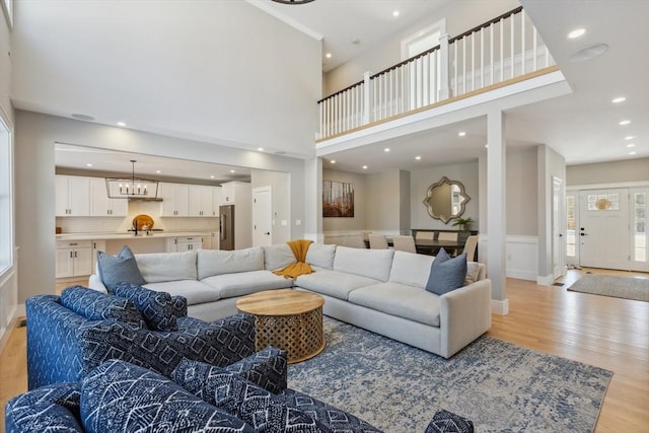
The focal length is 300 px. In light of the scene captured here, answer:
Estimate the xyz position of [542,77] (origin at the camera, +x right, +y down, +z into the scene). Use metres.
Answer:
(2.49, -1.59, 3.48)

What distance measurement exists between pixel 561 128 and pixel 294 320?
484 cm

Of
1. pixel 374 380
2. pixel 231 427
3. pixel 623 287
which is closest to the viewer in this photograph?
pixel 231 427

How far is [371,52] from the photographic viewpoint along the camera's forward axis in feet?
24.3

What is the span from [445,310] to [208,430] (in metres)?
2.46

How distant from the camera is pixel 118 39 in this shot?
4078mm

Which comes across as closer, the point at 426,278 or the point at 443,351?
the point at 443,351

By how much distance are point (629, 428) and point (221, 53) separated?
246 inches

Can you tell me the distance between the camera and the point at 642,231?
6801 mm

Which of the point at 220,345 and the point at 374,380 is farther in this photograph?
the point at 374,380

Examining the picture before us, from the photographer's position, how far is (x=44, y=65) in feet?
11.9

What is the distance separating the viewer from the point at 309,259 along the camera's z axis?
4883 millimetres

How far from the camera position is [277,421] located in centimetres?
75

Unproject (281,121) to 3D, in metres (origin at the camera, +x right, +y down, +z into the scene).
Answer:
(-0.83, -1.84, 5.88)

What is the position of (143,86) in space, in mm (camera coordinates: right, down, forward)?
(-2548, -1827, 4289)

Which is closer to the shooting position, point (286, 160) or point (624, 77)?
point (624, 77)

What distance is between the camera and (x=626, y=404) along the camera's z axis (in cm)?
210

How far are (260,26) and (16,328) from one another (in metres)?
5.72

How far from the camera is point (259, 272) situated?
14.2 ft

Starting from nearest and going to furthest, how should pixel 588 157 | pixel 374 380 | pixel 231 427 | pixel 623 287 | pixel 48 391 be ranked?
pixel 231 427 → pixel 48 391 → pixel 374 380 → pixel 623 287 → pixel 588 157

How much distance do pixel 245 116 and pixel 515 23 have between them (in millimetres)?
4685

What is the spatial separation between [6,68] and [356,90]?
193 inches

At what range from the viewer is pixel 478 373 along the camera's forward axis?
2465 millimetres
